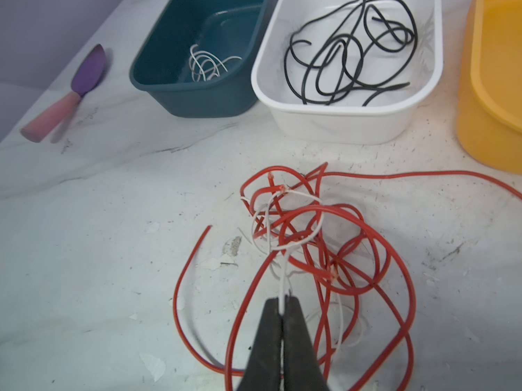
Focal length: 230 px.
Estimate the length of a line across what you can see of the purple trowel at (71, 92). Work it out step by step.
Physical size ≈ 18.9 cm
Opposite edges: (29, 140), (105, 55)
Size in pixels = √((105 - 29)² + (140 - 55)²) = 114 px
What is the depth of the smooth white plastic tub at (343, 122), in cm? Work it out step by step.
Physical size ≈ 16.2 cm
Opposite edges: (256, 59), (442, 59)
Size in pixels = 442 - 256 = 186 px
Distance = focal length × physical size / size in pixels = 230 × 16.2 / 186 = 20.0 cm
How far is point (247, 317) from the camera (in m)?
0.197
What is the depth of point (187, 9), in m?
0.372
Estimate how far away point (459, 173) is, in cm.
20.6
